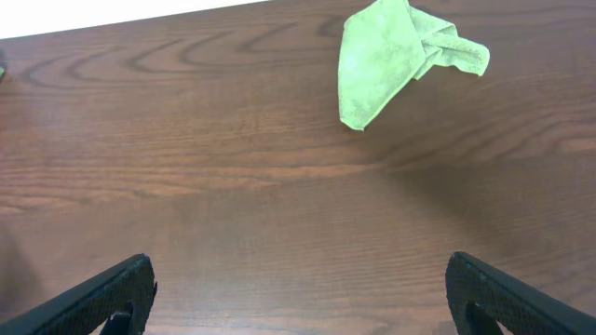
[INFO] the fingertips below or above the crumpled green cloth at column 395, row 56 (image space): Below
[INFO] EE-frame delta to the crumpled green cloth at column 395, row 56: Right by 140 mm, up by 36 mm, forward by 386 mm
